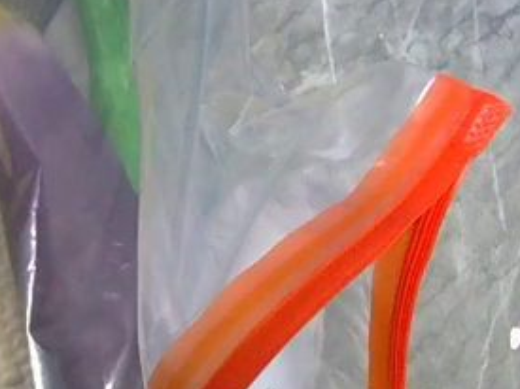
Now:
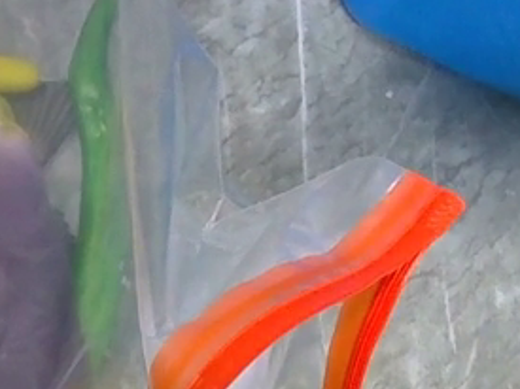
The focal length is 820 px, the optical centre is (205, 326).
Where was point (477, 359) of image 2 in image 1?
out of view
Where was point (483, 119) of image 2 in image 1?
out of view
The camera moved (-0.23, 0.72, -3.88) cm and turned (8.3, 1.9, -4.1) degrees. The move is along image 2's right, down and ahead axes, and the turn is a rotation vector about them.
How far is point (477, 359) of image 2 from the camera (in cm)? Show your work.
Same point in image 1: out of view, so can't triangulate
Estimated depth ≈ 41.7 cm
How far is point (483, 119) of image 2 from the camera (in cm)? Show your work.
Same point in image 1: out of view, so can't triangulate
Estimated depth ≈ 42.5 cm
